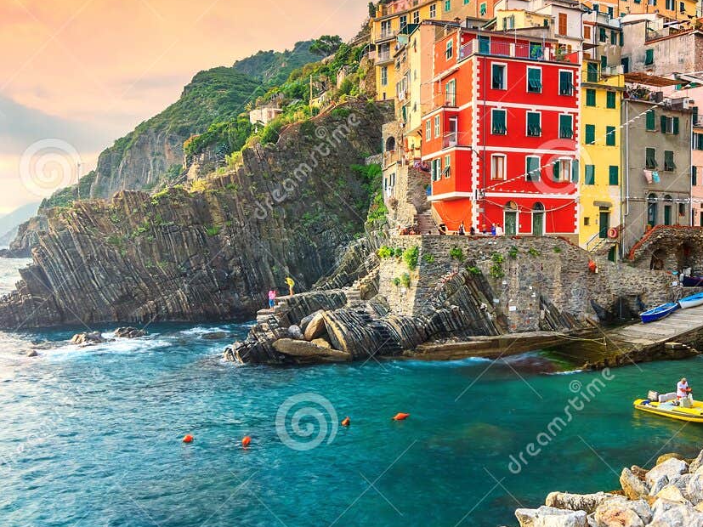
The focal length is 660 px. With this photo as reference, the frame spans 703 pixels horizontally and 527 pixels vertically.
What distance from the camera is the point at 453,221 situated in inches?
1542

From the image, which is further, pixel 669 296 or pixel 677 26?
pixel 677 26

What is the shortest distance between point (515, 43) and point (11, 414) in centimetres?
3099

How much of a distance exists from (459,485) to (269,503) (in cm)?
495

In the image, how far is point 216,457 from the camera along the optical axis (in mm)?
21126

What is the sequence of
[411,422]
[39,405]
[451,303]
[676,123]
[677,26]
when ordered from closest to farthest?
[411,422], [39,405], [451,303], [676,123], [677,26]

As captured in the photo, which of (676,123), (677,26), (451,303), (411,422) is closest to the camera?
(411,422)

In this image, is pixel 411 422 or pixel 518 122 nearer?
pixel 411 422

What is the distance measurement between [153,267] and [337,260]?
16.1m

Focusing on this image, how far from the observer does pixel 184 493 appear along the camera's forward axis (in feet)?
59.6

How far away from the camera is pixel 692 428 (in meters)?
20.1

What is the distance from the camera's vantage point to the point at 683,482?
44.4ft

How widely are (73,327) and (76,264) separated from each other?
606cm

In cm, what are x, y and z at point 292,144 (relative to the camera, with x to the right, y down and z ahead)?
(-496, -1051, 6190)

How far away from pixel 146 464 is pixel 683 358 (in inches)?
961

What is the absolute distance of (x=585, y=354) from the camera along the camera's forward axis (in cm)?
3188

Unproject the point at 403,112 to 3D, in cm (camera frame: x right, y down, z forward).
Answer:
(458, -1258, 5692)

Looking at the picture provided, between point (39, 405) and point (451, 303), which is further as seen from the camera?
point (451, 303)

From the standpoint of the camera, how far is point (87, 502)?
59.0ft

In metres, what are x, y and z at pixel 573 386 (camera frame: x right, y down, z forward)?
(9.42, 5.20, 26.95)

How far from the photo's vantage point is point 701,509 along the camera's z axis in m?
11.5

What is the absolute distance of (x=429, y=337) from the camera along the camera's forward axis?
35.4m

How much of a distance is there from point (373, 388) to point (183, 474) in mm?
10952
